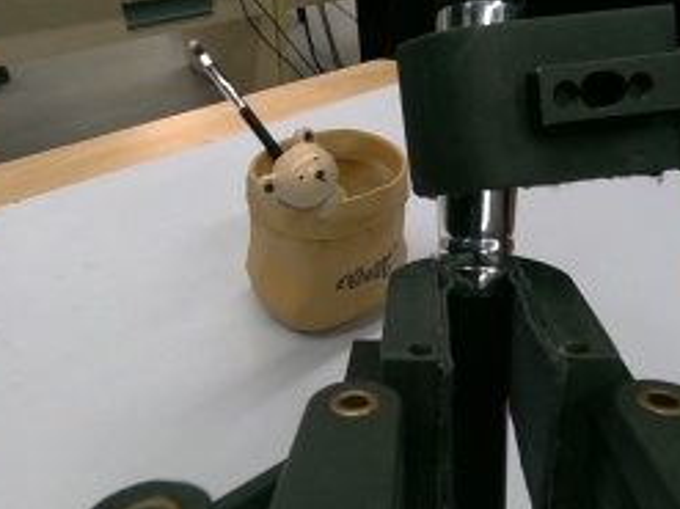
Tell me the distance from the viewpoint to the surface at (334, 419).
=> It's 68 millimeters away.
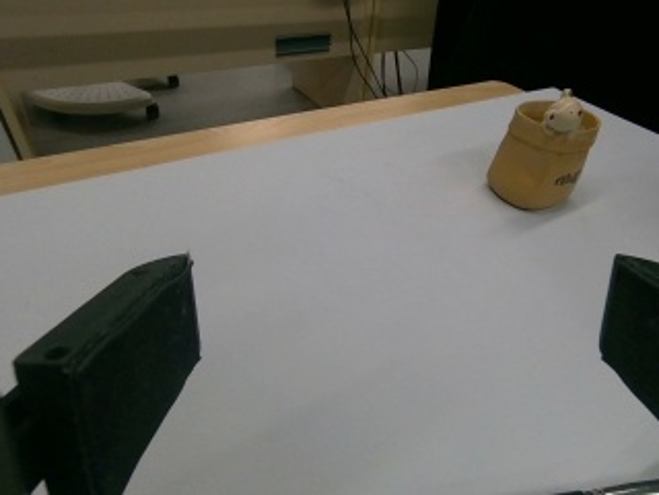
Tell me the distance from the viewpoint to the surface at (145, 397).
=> It's 74 millimeters away.
